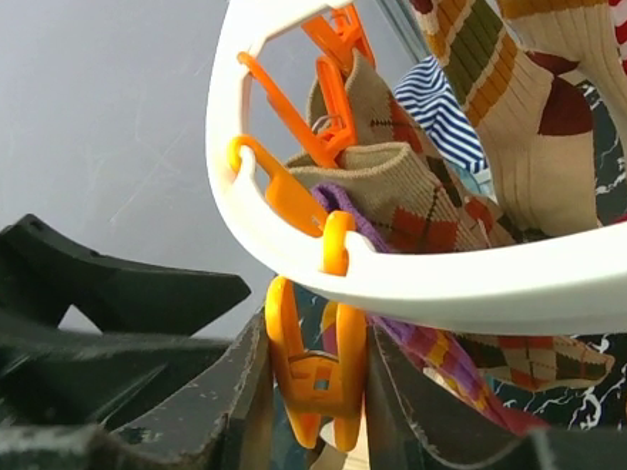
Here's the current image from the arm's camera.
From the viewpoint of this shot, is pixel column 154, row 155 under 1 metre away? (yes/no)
Yes
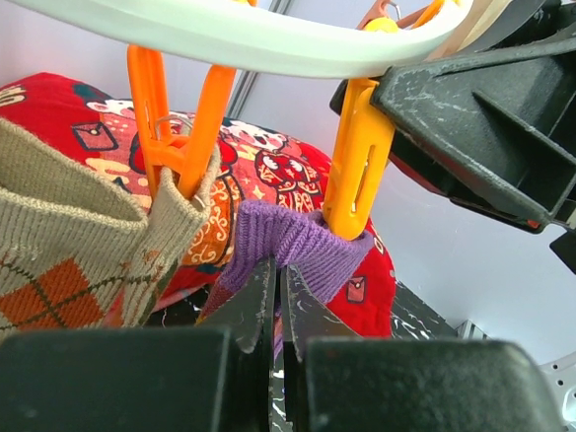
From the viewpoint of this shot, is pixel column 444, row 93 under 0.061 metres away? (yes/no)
No
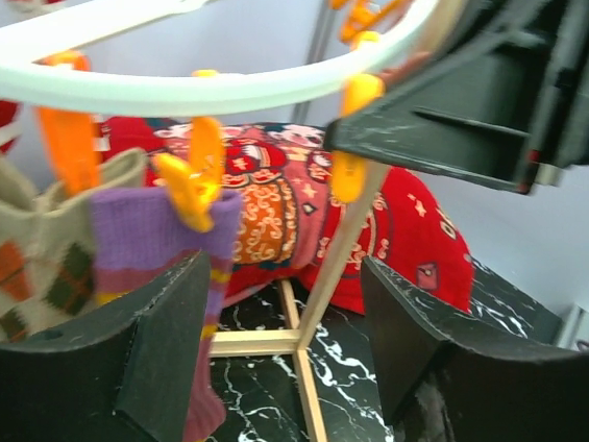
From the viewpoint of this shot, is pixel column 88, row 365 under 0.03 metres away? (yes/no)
No
